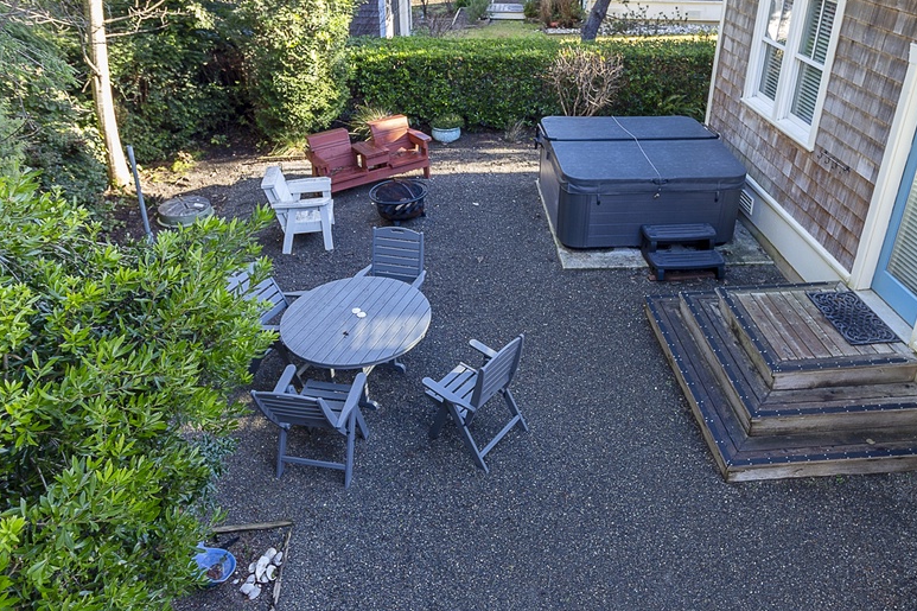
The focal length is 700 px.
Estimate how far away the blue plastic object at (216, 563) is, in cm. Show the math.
Opposite edges: (193, 559), (236, 559)
True size ≈ 26.8 cm
Size in the image = 236 − 193 = 43 px
Depth = focal length × true size / size in the image = 700 × 26.8 / 43 = 436.3 cm
